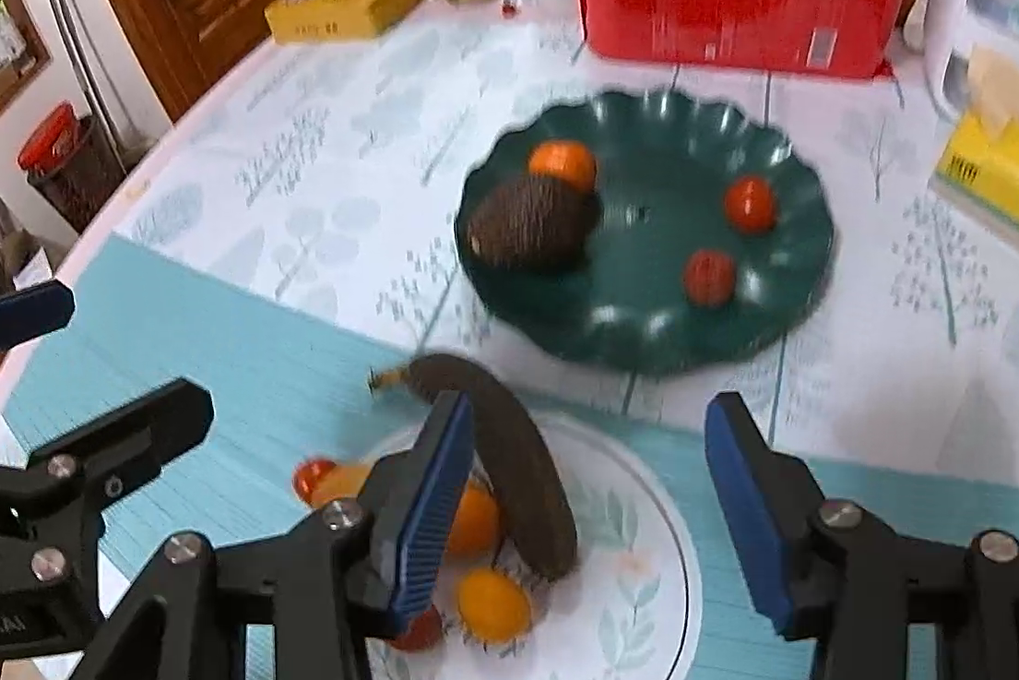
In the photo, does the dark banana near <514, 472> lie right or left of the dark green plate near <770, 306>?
Left.
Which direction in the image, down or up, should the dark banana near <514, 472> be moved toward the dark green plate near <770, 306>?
Up.
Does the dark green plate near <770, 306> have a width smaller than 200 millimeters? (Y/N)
N.
